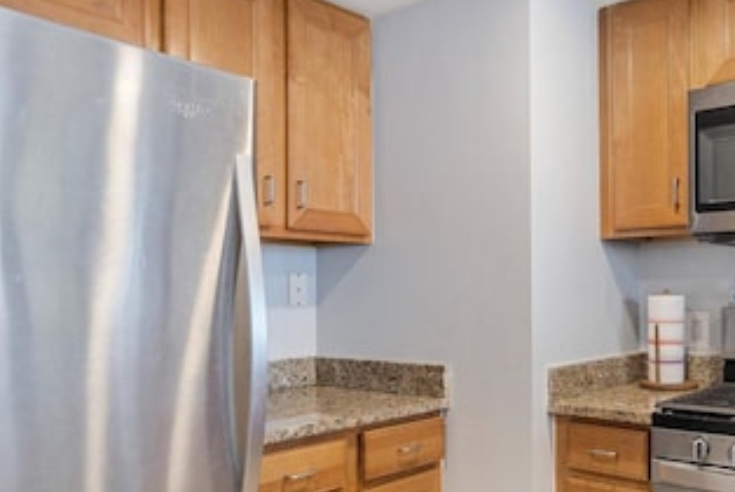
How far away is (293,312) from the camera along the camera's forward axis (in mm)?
2692

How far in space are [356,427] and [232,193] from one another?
81 cm

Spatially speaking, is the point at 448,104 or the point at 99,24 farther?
the point at 448,104

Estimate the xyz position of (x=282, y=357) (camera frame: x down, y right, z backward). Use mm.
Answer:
(406, -292, -2635)

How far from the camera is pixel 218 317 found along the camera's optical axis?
1456mm

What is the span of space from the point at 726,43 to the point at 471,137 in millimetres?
817

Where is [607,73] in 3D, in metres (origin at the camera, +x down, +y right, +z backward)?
(-0.57, 0.81, -2.37)

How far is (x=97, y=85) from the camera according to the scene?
52.5 inches

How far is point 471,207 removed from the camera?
224 centimetres

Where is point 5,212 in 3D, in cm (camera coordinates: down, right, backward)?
(-4, -54, -122)

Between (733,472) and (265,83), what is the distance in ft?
5.66

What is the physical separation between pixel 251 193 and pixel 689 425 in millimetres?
1214

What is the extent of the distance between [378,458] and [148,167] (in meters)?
1.08

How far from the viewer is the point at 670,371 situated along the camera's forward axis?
7.23 ft

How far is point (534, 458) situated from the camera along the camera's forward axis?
2020mm

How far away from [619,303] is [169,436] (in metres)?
1.62

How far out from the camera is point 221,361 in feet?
4.77

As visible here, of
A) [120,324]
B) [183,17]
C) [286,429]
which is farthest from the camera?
[183,17]

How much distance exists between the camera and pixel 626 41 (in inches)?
91.8

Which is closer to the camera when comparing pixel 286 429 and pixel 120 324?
pixel 120 324

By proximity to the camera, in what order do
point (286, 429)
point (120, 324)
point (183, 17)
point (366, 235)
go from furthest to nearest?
point (366, 235), point (183, 17), point (286, 429), point (120, 324)

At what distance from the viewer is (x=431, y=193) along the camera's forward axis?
2.36 m

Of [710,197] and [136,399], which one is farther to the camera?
[710,197]
